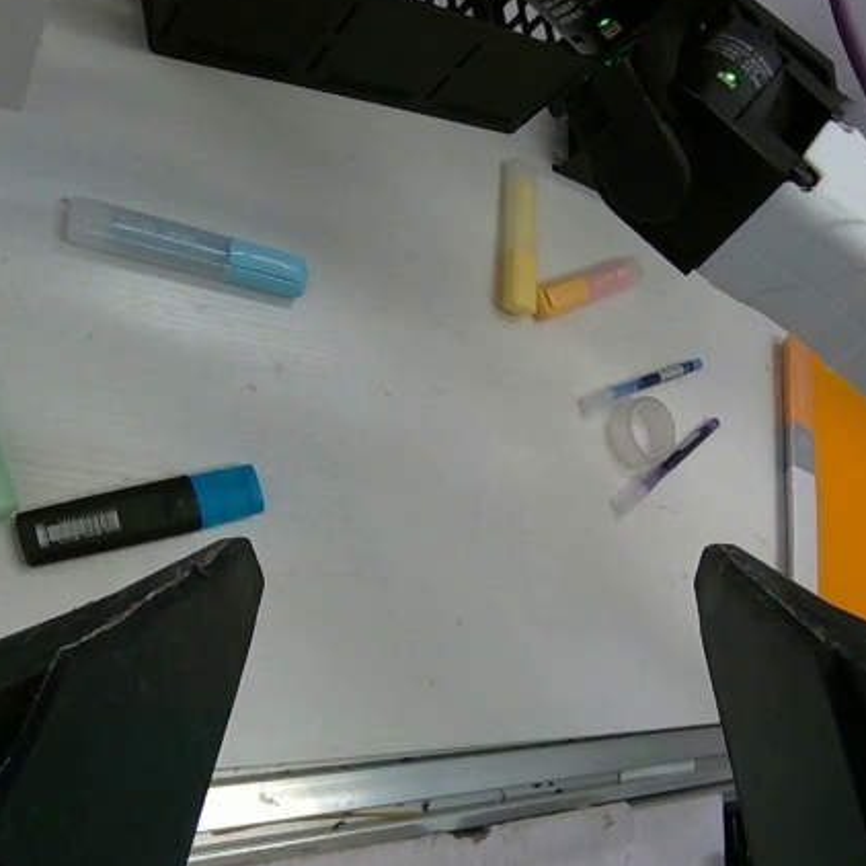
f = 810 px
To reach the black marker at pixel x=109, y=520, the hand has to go left.
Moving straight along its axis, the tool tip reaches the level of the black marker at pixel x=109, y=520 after 123 millimeters.
